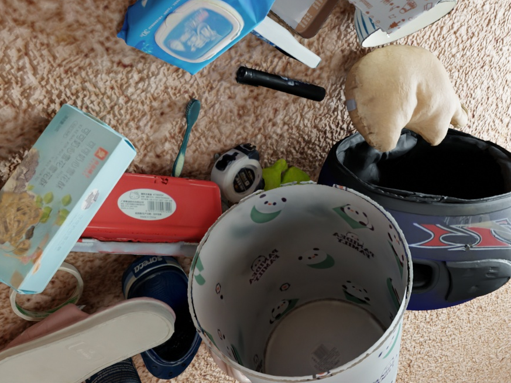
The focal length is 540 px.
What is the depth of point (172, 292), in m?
0.69
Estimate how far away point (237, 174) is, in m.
0.67
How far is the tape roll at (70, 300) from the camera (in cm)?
65.7
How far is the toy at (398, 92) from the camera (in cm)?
72.4
